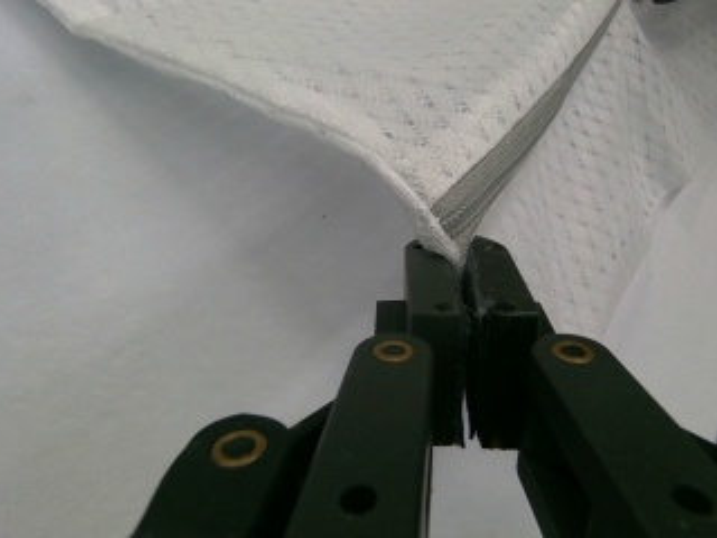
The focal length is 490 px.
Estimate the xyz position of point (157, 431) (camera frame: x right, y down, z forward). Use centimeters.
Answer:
(-4.5, 3.7, 11.4)

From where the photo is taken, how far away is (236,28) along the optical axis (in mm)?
146

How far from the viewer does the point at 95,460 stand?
11.0 centimetres

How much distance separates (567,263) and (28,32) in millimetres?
168

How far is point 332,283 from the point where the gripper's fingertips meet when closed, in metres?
0.037

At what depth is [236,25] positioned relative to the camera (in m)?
0.146

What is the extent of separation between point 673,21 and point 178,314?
0.254 metres

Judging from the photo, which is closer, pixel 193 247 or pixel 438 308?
pixel 438 308

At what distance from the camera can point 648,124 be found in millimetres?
180

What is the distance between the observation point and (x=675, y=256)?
0.573 feet

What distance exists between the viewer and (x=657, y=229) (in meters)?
0.175

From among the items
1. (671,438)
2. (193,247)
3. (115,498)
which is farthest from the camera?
(193,247)

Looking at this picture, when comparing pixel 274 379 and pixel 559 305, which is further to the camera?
pixel 559 305

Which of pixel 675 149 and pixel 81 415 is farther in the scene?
pixel 675 149

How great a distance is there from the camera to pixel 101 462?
0.110 metres

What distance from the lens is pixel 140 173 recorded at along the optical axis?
0.132 m

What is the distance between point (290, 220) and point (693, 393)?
148 millimetres

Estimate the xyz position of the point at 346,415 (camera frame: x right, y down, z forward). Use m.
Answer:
(-0.001, 0.018, 0.061)

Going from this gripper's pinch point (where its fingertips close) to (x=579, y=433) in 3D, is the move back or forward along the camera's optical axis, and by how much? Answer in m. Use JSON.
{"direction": "back", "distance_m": 0.055}

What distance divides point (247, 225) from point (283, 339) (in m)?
0.033

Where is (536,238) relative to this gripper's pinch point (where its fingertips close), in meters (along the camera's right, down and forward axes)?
(0.036, -0.012, 0.039)

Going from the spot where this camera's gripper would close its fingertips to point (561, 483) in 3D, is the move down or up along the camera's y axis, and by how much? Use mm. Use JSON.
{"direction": "down", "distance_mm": 28}

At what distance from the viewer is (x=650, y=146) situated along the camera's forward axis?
0.180m

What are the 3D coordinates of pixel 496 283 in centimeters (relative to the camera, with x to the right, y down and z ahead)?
(2.5, 0.3, 8.6)

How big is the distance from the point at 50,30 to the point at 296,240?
0.286ft

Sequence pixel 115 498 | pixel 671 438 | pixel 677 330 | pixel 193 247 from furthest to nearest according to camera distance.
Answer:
pixel 677 330, pixel 193 247, pixel 115 498, pixel 671 438
